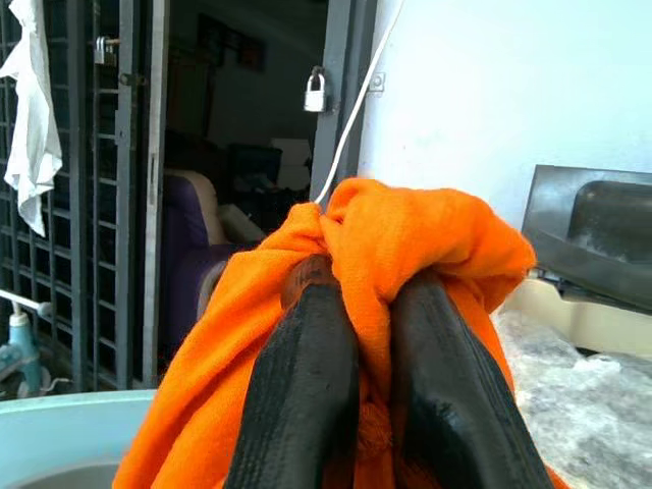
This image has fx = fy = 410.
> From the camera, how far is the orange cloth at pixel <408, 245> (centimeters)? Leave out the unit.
7
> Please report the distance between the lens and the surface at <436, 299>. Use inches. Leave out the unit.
3
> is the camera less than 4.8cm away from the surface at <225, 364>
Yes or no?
No.
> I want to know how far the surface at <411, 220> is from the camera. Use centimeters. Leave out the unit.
7
